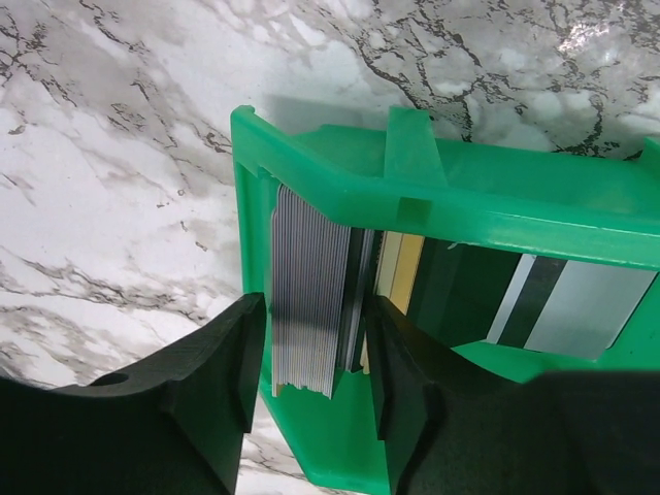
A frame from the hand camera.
> Say whether the point at 93,114 sits closer to the lens than the point at 359,54 does.
nope
> Is the point at 558,359 in excess of 30 cm from the lens?
nope
> Tell me if the point at 599,84 is nearer to the camera than 20 cm.
yep
> Given 20 cm, is the point at 269,203 nearer the camera than that?
yep
> Estimate the distance from the camera to the point at 575,141.
about 14.7 cm
> Work out how far the point at 282,32 is from the camera's viewpoint.
about 14.0 cm
> how far between the point at 359,54 and the point at 575,141
about 8.5 cm
